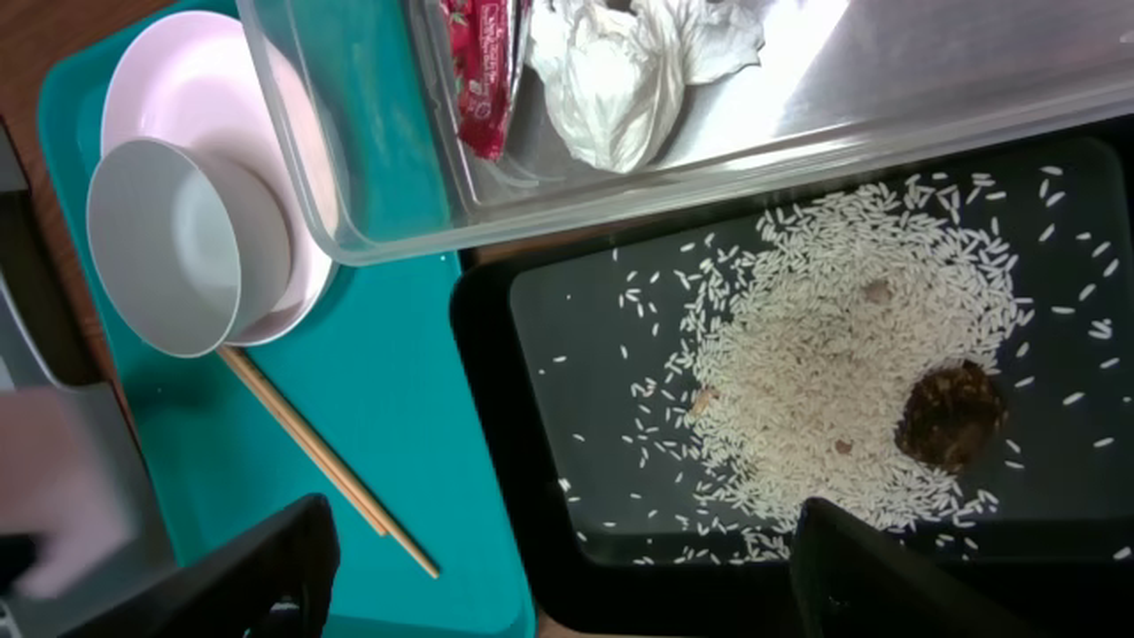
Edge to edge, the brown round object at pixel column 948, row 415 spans 1.7 in.
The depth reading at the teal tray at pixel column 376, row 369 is 13.4 in.
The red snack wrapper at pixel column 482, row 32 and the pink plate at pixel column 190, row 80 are 8.2 in apart.
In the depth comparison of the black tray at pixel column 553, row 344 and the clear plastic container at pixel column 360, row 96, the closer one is the clear plastic container.
